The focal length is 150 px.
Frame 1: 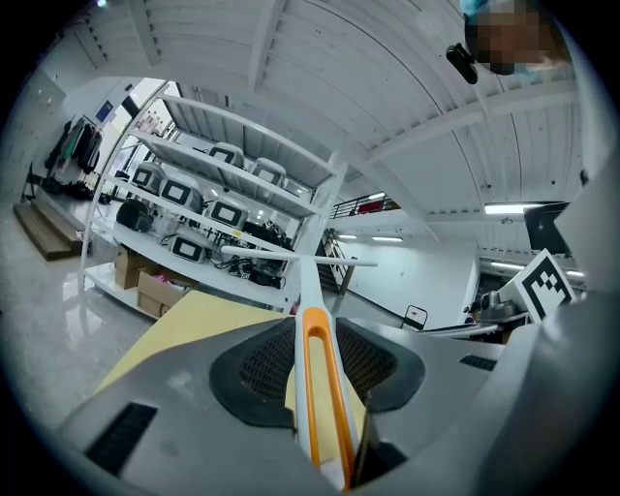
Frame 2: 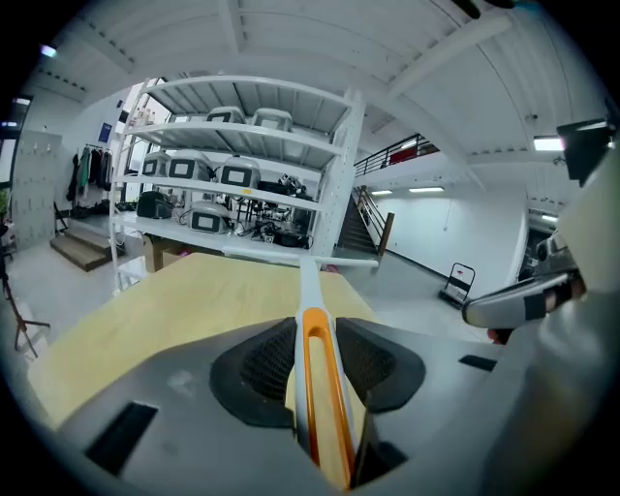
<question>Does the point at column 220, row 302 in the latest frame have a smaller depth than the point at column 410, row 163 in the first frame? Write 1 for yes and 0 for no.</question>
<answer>1</answer>
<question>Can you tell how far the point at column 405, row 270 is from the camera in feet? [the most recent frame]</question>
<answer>10.6 ft</answer>
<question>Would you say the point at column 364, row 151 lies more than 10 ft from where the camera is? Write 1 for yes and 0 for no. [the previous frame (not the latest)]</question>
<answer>0</answer>
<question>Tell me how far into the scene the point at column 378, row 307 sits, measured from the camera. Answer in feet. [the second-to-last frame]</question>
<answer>14.0 ft</answer>
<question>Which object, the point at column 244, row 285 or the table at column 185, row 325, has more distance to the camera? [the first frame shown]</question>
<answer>The point at column 244, row 285</answer>
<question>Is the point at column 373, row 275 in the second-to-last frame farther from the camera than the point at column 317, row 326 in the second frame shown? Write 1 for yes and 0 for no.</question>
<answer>1</answer>
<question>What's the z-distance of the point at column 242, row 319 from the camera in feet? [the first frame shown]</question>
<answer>1.6 ft</answer>
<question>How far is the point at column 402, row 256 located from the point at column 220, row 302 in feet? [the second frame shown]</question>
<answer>17.0 ft</answer>
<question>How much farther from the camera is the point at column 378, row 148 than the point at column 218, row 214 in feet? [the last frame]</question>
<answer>13.8 ft</answer>
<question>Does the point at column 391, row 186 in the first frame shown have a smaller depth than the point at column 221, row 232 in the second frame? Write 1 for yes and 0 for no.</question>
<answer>0</answer>
